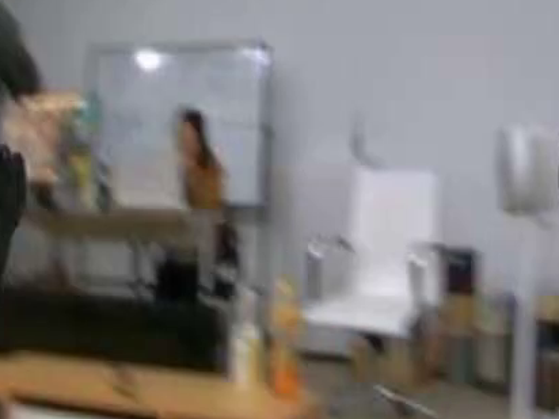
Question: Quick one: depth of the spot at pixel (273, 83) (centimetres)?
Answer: 471.5 centimetres.

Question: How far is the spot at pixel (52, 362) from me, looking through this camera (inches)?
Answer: 76.0 inches.

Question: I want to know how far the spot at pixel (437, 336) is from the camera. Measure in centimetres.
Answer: 384.3 centimetres.

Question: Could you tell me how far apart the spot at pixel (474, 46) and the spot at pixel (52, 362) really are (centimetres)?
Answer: 327.6 centimetres.

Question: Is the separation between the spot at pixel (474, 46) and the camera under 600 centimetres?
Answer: Yep.

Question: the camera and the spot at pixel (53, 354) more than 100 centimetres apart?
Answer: Yep.

